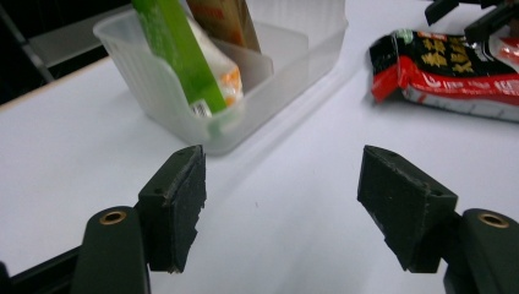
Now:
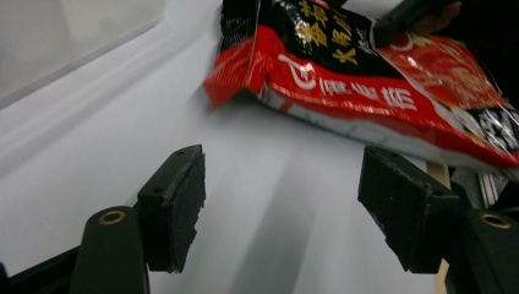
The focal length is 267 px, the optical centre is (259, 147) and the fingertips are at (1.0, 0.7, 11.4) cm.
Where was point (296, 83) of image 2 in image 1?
[428, 84]
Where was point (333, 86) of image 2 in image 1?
[454, 84]
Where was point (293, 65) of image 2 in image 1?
[425, 75]
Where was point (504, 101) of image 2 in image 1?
out of view
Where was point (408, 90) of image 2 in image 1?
[517, 79]
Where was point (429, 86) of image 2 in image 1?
out of view
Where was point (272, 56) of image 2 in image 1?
[411, 71]
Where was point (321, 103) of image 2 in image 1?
[445, 92]
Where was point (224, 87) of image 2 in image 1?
[385, 89]
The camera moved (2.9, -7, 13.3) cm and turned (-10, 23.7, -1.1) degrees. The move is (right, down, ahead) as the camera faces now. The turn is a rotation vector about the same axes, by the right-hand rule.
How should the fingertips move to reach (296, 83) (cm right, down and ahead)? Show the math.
Match in image 1: (428, 84)
Lens distortion: small, but the parallax is too slight for a reliable depth
Depth ≈ 13.8 cm
Right of the camera = (x - centre x) · depth / focal length = (296 - 259) · 13.8 / 267 = 1.9 cm
Down from the camera = (y - centre y) · depth / focal length = (83 - 147) · 13.8 / 267 = -3.3 cm
Offset = (right, down, depth) - fingertips = (1.9, -3.3, 13.8) - (1.0, 0.7, 11.4) = (0.9, -4.0, 2.4) cm
Between the fingers? no
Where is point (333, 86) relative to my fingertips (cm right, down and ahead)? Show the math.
Match in image 1: (454, 84)
Lens distortion: small
Without the rotation = (454, 84) rotated by (10, -23.7, 1.1) degrees = (324, 51)
Disparity in y = 51 - 86 = -35 px
Pixels from centre = 51 - 147 = -96 px
Depth = (focal length · move down - pixels from centre · move ahead) / disparity = (267 · (-7) - (-96) · 13.3) / (-35) = (-1869 - (-1276.8)) / (-35) = -592.2 / (-35) = 16.9 cm
Right of the camera = (x - centre x) · depth / focal length = (333 - 259) · 16.9 / 267 = 4.7 cm
Down from the camera = (y - centre y) · depth / focal length = (86 - 147) · 16.9 / 267 = -3.9 cm
Offset = (right, down, depth) - fingertips = (4.7, -3.9, 16.9) - (1.0, 0.7, 11.4) = (3.7, -4.6, 5.5) cm
Between the fingers? no
